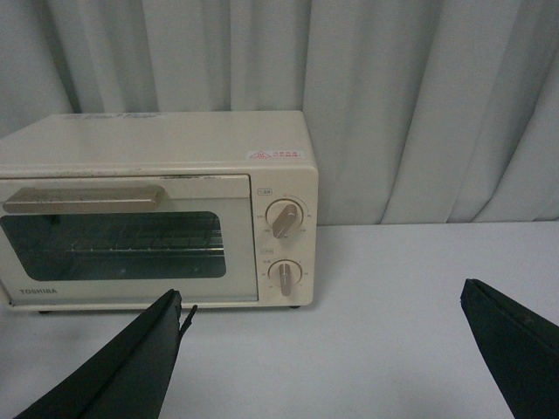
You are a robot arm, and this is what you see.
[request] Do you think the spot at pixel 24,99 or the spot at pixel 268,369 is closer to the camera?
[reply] the spot at pixel 268,369
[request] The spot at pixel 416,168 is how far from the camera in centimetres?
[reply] 52.2 centimetres
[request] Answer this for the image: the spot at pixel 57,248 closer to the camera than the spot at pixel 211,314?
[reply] yes
